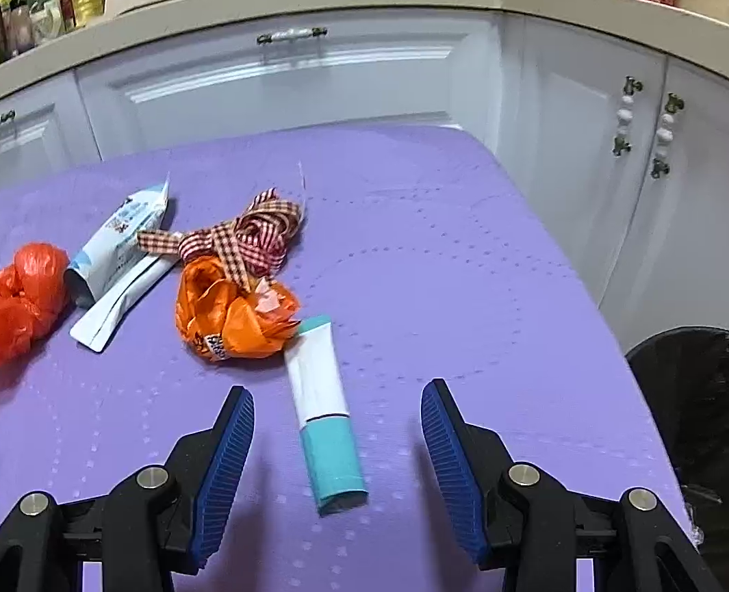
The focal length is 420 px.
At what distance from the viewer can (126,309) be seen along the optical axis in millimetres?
205

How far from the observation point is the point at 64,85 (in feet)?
1.749

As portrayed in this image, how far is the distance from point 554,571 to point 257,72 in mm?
767

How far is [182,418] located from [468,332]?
0.131 metres

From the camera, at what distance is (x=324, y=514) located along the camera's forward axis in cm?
12.8

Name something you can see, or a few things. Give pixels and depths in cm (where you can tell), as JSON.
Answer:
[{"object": "orange wrapper ball", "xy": [232, 315], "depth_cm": 16.4}, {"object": "blue-white pouch", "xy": [119, 243], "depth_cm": 22.1}, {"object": "checked ribbon", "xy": [239, 239]}]

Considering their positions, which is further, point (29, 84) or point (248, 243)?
point (29, 84)

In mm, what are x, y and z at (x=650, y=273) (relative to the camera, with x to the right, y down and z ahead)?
(423, -32, 515)

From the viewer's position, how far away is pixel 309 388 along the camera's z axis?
155mm

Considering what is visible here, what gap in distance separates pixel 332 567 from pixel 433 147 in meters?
0.332

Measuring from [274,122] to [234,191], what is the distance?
472 mm

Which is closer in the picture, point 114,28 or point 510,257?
point 510,257

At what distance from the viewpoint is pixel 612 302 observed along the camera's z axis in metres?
0.617

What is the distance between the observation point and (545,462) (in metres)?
0.138

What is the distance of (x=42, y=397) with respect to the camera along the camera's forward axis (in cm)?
16.2

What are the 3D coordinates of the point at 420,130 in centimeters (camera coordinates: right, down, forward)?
(5.7, -16.3, 39.0)

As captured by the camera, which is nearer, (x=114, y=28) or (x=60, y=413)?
(x=60, y=413)

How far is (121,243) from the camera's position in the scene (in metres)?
0.222
